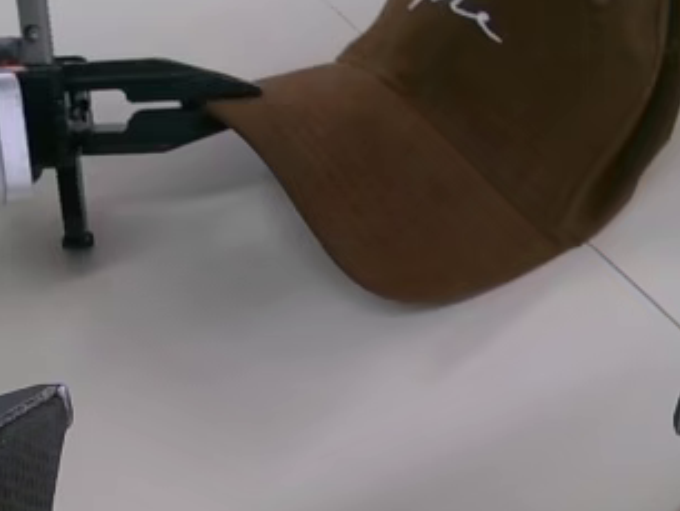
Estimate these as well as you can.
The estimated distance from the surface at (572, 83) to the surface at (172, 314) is 20.6 cm.
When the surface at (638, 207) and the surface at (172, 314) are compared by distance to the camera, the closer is the surface at (172, 314).
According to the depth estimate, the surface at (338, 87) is 41.1 cm from the camera.
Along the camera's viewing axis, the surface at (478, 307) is 38.4 cm out.
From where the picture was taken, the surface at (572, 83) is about 41.4 cm away.
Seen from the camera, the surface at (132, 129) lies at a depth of 36.3 cm.
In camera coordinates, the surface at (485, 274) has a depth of 38.8 cm.
